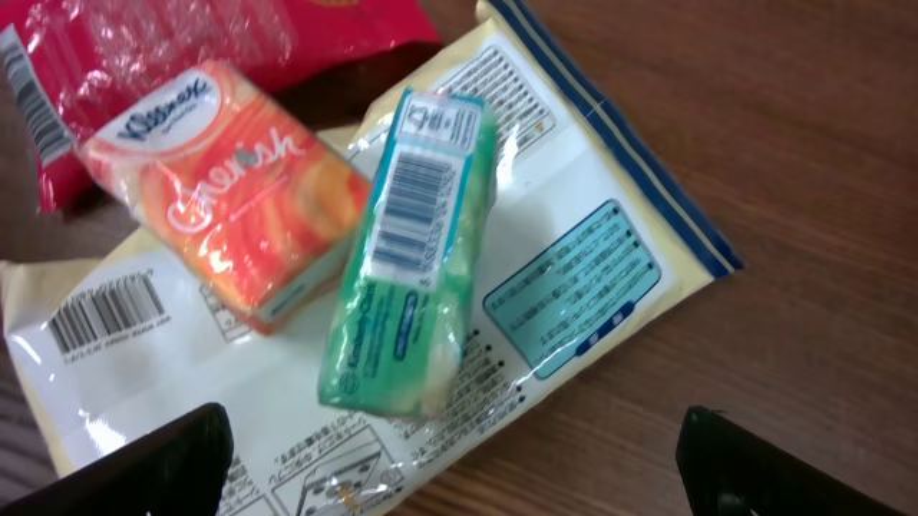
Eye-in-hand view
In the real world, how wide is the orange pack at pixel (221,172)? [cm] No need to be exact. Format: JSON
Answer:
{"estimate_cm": 5}
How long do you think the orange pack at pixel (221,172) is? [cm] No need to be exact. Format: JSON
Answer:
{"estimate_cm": 8}
